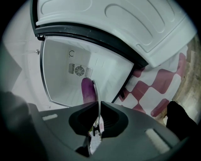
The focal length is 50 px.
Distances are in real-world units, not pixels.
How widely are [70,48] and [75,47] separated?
0.135 ft

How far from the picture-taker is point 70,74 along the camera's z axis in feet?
1.251

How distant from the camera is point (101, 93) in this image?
0.480 meters

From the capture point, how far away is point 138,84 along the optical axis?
0.670 feet

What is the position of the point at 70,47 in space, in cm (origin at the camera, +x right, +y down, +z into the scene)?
(-22.2, -23.6, 26.7)

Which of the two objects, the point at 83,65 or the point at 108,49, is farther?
the point at 83,65

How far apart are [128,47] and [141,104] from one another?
0.233m

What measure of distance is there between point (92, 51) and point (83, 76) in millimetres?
226

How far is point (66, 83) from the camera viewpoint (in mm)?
410

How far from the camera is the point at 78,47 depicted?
0.274 metres

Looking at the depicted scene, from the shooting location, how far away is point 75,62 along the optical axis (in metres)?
0.343

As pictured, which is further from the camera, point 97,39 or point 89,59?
point 89,59

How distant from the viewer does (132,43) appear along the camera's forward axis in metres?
0.067

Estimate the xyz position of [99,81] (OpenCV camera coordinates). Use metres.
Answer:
(-0.012, 0.013, 0.460)

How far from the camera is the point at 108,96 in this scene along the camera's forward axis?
1.141ft

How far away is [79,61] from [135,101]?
17.74 inches

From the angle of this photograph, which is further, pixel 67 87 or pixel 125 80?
pixel 67 87
